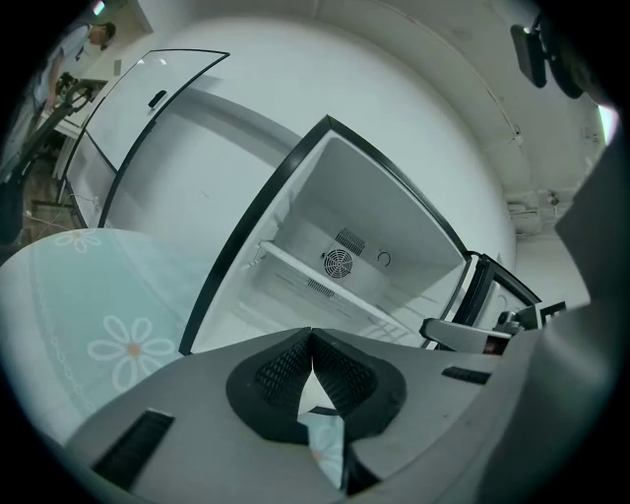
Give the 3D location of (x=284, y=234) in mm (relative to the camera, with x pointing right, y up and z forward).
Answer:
(-81, 45, 384)

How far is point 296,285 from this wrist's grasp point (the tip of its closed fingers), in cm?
29.3

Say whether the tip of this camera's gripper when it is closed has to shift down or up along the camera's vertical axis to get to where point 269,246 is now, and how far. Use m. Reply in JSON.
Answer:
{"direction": "up", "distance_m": 0.062}

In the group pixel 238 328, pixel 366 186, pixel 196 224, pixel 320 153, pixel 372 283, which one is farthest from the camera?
pixel 196 224

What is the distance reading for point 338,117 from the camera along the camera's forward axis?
646mm

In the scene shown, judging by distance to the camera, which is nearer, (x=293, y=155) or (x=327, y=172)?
(x=293, y=155)

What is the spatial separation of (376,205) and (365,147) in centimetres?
11.9

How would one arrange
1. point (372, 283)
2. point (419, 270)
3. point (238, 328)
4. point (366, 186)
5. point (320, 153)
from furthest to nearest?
1. point (372, 283)
2. point (419, 270)
3. point (238, 328)
4. point (366, 186)
5. point (320, 153)

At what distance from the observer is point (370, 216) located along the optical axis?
1.081 ft

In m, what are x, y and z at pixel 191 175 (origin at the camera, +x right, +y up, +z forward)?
(-0.731, 0.448, 0.666)

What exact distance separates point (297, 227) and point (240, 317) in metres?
0.27

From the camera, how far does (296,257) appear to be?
0.39 meters

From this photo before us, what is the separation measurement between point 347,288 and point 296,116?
2.815 feet

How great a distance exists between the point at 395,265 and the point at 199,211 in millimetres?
968

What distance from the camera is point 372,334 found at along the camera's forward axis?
36.9 cm

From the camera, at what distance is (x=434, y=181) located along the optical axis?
2.498ft

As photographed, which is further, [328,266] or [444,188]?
[444,188]

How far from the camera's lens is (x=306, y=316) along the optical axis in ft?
1.33

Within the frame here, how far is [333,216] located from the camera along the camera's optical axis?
0.40m

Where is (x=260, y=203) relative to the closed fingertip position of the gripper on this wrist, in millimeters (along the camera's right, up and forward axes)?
(-78, 115, 66)

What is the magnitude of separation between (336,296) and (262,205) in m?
0.33

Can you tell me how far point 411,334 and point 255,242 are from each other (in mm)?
355

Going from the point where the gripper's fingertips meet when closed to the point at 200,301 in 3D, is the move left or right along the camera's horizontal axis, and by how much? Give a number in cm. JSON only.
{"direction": "left", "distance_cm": 17.0}

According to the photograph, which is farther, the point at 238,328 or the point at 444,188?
the point at 444,188

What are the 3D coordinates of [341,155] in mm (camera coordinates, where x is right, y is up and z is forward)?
(39, 151, 207)

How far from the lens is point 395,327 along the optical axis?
0.31 metres

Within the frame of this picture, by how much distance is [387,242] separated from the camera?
15.61 inches
